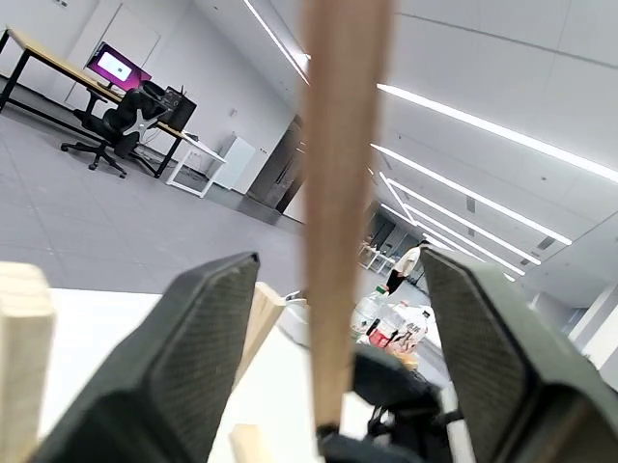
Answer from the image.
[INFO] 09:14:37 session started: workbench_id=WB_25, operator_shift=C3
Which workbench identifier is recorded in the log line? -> WB_25
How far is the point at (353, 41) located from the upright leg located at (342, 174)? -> 1.2in
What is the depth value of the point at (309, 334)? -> 4.3in
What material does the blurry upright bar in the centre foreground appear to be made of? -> Wood
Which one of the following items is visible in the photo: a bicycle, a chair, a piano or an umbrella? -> Chair
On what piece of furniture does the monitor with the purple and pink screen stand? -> On a desk
